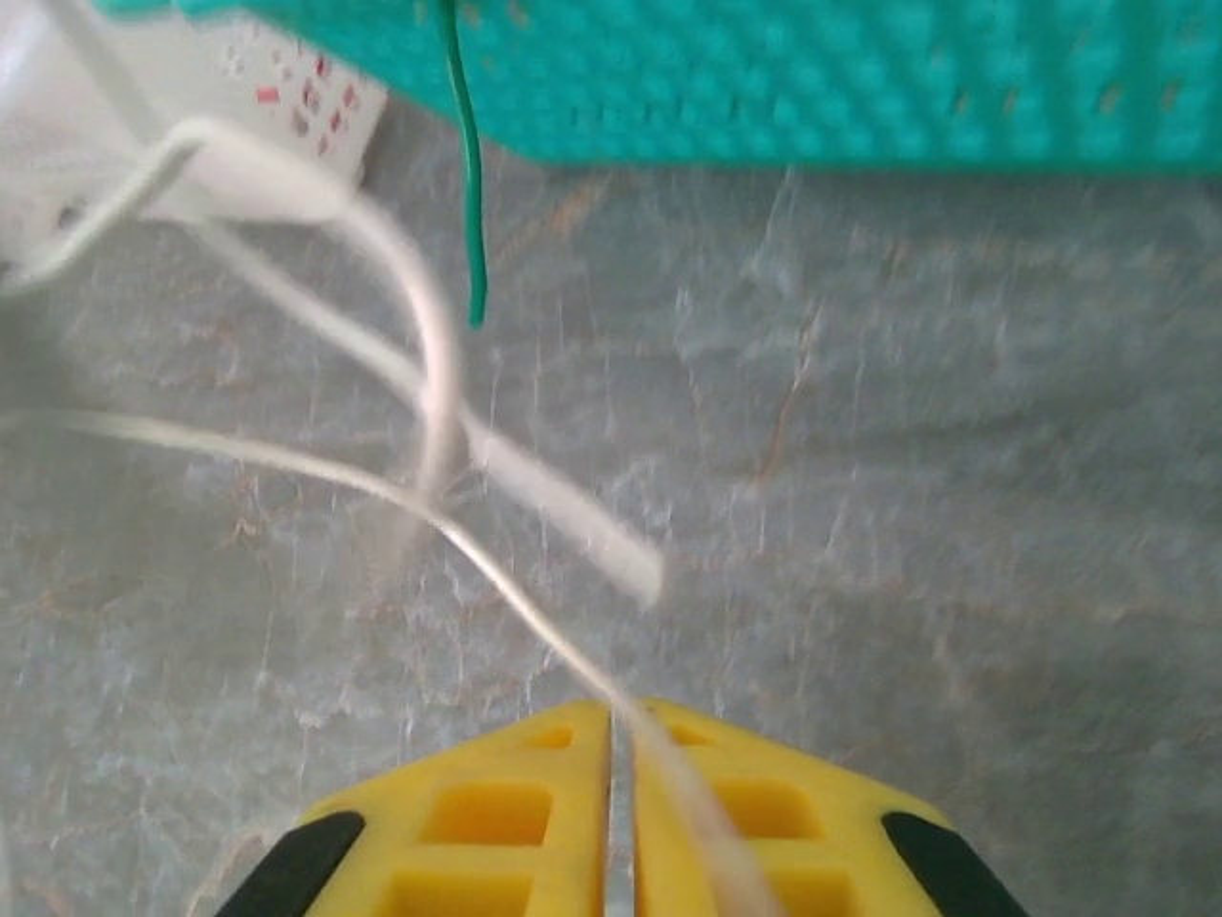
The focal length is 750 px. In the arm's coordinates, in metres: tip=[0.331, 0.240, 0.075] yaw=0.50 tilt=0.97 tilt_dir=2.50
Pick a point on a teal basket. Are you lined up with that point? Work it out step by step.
Teal basket: at (913, 85)
Where the gripper would land if lowered vertically: (781, 741)
Offset right in the image ≈ 0.046 m
Offset up in the image ≈ 0.093 m
Image right, in the arm's axes = (cos(yaw), sin(yaw)) = (cos(0.50), sin(0.50)) = (0.878, 0.479)
Image up, in the arm's axes = (-sin(yaw), cos(yaw)) = (-0.479, 0.878)
Move = offset right × image right + offset up × image up = 0.046 × (0.878, 0.479) + 0.093 × (-0.479, 0.878) = (-0.004, 0.104) m
New position = tip + move = (0.331, 0.240) + (-0.004, 0.104) = (0.327, 0.344) m
Distance to move = √((-0.004)² + 0.104²) = 0.104 m
Lined up (within 0.02 m)? 0.104 ≥ 0.02, so no
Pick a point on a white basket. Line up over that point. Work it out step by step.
White basket: at (239, 71)
Where the gripper would land if lowered vertically: (781, 741)
Offset right in the image ≈ -0.122 m
Offset up in the image ≈ 0.179 m
Image right, in the arm's axes = (cos(yaw), sin(yaw)) = (cos(0.50), sin(0.50)) = (0.878, 0.479)
Image up, in the arm's axes = (-sin(yaw), cos(yaw)) = (-0.479, 0.878)
Move = offset right × image right + offset up × image up = -0.122 × (0.878, 0.479) + 0.179 × (-0.479, 0.878) = (-0.193, 0.099) m
New position = tip + move = (0.331, 0.240) + (-0.193, 0.099) = (0.138, 0.339) m
Distance to move = √((-0.193)² + 0.099²) = 0.217 m
Lined up to begin with (within 0.02 m)? 0.217 ≥ 0.02, so no
